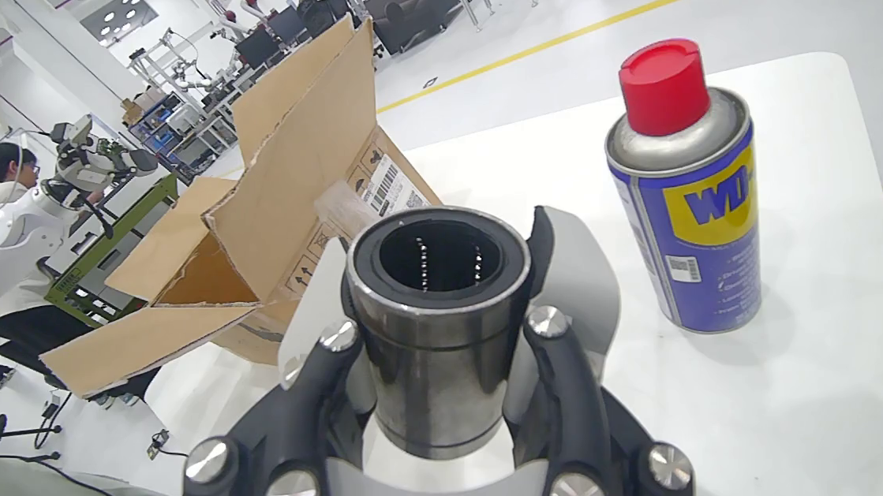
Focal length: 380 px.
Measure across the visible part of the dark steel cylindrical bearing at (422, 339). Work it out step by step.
Real size ≈ 7.7 cm
Edges: (395, 444), (457, 207)
Apparent size = √((457 − 395)² + (444 − 207)²) = 245 px
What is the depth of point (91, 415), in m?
2.32
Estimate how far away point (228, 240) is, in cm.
24.6
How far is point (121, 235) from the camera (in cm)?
165.1
